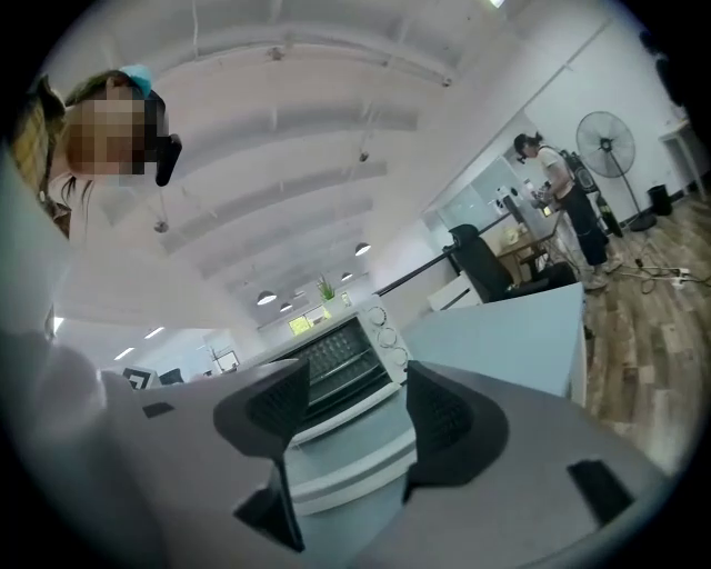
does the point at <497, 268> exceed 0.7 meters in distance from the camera yes
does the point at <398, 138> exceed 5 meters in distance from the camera no
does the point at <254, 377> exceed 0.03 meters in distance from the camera yes
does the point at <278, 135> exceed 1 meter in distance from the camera yes
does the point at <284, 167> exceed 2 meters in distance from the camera yes
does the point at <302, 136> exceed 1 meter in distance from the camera yes
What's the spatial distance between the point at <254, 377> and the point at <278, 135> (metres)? 2.99
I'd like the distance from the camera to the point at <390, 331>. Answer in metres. 0.43
